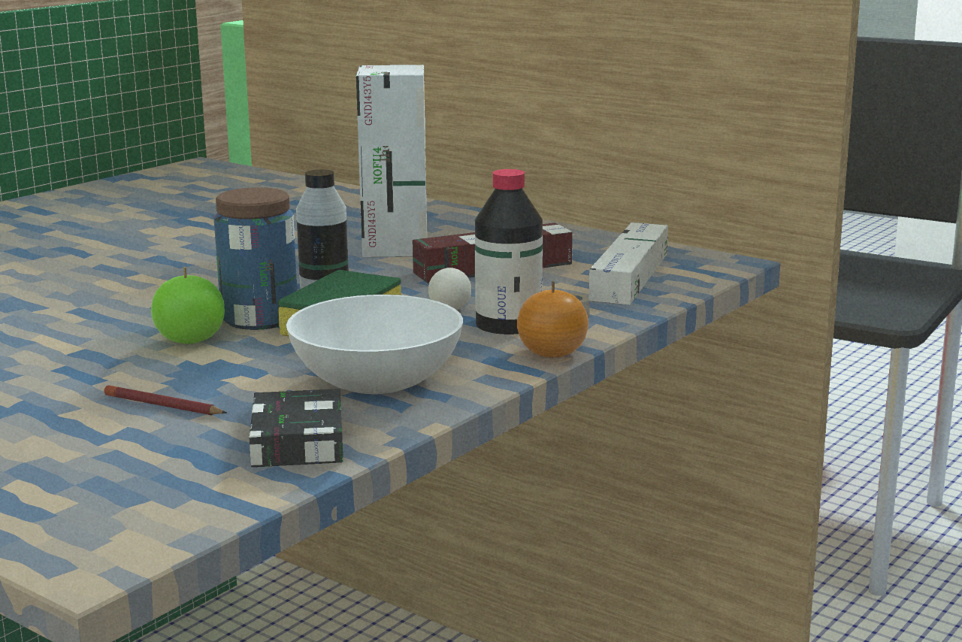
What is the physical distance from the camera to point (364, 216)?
1554 millimetres

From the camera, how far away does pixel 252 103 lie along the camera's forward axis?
7.113 ft

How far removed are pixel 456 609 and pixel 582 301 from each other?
959 millimetres

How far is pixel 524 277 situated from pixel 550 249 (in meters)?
0.22

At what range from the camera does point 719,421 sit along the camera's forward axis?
179.0cm

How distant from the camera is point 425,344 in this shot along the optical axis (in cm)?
113.3

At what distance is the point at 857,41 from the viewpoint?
2443 millimetres

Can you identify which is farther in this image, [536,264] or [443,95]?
[443,95]

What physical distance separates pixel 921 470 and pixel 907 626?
0.61 meters

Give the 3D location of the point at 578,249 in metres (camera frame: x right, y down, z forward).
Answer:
(0.112, -0.082, 1.597)

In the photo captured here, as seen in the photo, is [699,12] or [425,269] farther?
[699,12]

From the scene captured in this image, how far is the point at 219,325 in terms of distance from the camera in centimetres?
129.4

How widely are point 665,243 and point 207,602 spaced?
3.684 ft

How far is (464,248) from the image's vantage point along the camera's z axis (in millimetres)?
1479

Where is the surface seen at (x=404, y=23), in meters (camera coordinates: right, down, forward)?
(-0.106, -0.414, 1.939)

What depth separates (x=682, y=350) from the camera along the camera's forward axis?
179.7 centimetres

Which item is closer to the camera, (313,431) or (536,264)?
(313,431)
